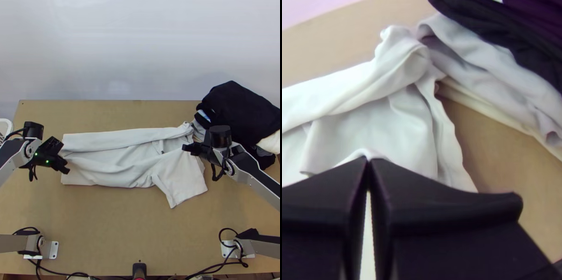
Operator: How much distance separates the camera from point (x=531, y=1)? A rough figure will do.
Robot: 13 cm.
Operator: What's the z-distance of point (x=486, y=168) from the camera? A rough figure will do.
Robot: 21 cm.
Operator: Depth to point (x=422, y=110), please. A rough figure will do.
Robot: 21 cm.
